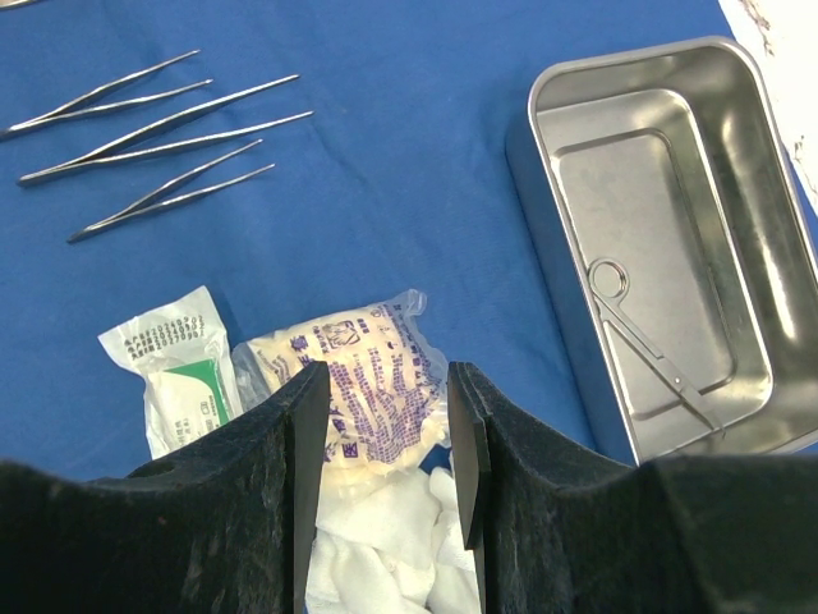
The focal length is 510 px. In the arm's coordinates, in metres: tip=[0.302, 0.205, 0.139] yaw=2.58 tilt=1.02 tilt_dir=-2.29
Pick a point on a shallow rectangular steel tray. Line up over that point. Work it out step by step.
Shallow rectangular steel tray: pixel (669, 214)
Where the gripper would land: (349, 371)
Gap right in the image ≈ 0.210 m
Gap up in the image ≈ 0.099 m
Image right, in the arm's axes = (cos(yaw), sin(yaw)) = (cos(2.58), sin(2.58)) = (-0.846, 0.533)
Image up, in the arm's axes = (-sin(yaw), cos(yaw)) = (-0.533, -0.846)
Move = gap right × image right + gap up × image up = 0.210 × (-0.846, 0.533) + 0.099 × (-0.533, -0.846) = (-0.230, 0.028) m
Goal = tip + move = (0.302, 0.205) + (-0.230, 0.028) = (0.072, 0.233) m
Length of the move = √((-0.230)² + 0.028²) = 0.232 m
Lined up before the move (within 0.02 m)? 0.232 ≥ 0.02, so no
